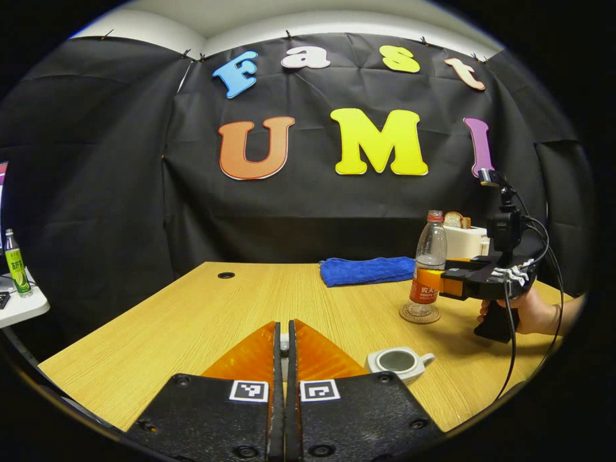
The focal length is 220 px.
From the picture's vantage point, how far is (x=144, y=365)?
0.484ft

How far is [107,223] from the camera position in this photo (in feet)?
1.397

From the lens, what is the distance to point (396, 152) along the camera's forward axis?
24.66 inches

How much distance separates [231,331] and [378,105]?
0.852 m

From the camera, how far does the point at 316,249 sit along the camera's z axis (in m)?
0.681

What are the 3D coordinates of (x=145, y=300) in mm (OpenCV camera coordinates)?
(-320, 160, 311)

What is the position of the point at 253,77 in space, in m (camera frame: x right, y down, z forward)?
(-0.213, -0.763, 0.667)

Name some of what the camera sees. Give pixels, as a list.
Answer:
- open teapot (399,362)

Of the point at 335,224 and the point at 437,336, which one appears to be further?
the point at 335,224

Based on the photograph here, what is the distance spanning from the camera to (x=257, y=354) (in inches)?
3.88

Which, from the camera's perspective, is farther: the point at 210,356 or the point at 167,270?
the point at 167,270

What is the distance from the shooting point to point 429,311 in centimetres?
32.0

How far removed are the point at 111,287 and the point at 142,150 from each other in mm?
541

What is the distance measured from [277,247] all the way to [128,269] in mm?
515

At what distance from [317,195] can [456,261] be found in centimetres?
46.8

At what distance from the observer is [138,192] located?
53.4 centimetres

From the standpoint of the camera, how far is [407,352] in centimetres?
16.3
